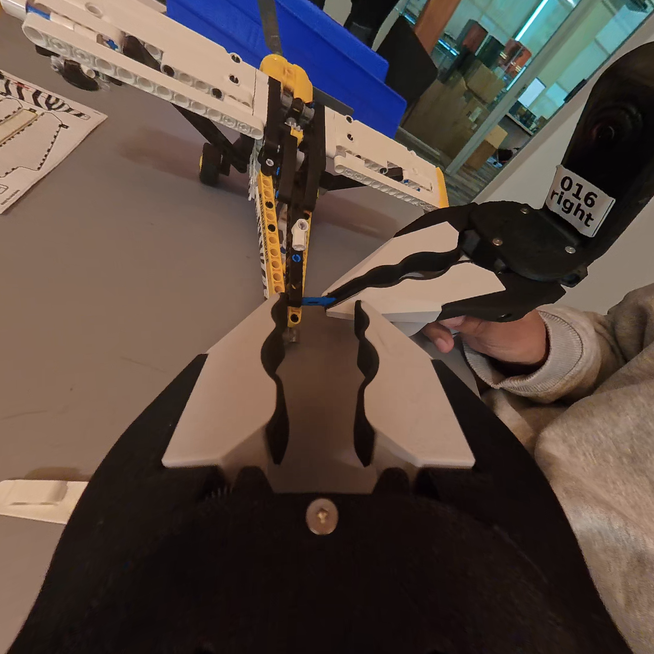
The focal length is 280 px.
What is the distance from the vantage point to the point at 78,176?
190mm

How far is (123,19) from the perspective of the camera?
5.32 inches

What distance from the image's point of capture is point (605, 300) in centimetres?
201.8

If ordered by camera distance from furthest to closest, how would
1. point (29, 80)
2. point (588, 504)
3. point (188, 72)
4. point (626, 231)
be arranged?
1. point (626, 231)
2. point (29, 80)
3. point (588, 504)
4. point (188, 72)

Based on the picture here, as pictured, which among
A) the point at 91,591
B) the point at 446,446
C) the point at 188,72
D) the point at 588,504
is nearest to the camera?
the point at 91,591

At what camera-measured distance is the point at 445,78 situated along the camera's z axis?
3.796 metres

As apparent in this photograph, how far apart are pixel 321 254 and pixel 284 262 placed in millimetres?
104

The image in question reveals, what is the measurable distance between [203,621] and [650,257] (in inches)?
114.84

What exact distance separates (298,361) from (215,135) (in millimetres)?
163

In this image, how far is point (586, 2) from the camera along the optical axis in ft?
8.106

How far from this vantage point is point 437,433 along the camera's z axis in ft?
0.227

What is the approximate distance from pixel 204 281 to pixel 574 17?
434.9cm

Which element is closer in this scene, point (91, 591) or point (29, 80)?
point (91, 591)

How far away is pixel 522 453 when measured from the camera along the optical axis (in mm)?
65

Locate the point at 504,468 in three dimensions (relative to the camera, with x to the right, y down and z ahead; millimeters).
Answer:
(40, 32, 62)

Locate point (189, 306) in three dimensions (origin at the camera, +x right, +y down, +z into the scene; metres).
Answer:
(-0.087, -0.013, 0.176)

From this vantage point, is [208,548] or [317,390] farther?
[317,390]

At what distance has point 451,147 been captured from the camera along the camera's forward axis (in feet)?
12.563

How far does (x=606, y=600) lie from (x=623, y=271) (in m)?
2.733

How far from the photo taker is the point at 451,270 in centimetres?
16.5

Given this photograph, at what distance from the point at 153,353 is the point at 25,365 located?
0.049 metres

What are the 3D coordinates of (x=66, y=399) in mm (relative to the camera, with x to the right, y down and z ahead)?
(-117, 33, 124)

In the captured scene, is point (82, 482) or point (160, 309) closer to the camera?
point (82, 482)
